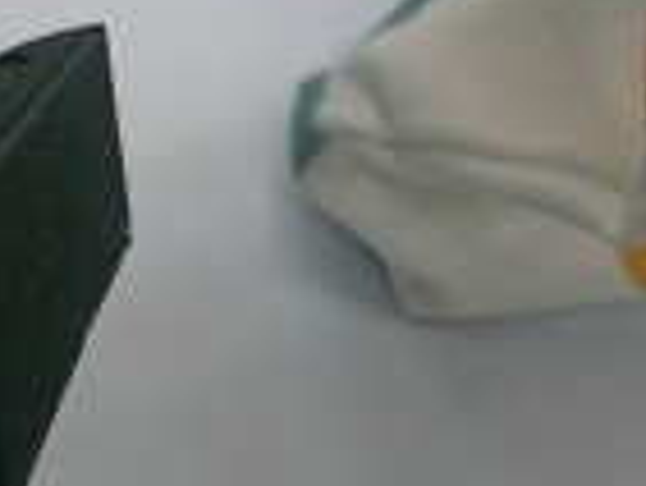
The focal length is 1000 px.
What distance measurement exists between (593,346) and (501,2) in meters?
0.09

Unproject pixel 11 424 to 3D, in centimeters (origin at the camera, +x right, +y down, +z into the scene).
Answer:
(-2.5, 1.4, 8.2)

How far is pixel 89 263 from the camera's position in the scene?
10.0cm

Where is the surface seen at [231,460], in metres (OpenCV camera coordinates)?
(-0.019, 0.045, 0.217)

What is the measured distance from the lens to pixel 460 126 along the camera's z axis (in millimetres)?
193

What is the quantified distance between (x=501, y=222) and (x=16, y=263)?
142 millimetres

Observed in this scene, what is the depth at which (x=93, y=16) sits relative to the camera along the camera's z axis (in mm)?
286

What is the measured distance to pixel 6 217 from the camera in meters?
0.08

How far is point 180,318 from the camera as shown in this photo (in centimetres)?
23.5

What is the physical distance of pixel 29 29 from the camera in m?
0.28

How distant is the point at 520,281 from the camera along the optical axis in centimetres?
21.9

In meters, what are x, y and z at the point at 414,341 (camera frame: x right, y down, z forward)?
(0.022, 0.022, 0.234)

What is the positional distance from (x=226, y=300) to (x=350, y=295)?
0.095 feet

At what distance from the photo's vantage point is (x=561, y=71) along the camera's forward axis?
0.648ft

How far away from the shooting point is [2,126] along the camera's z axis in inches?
3.36

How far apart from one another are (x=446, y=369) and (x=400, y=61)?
0.07 metres
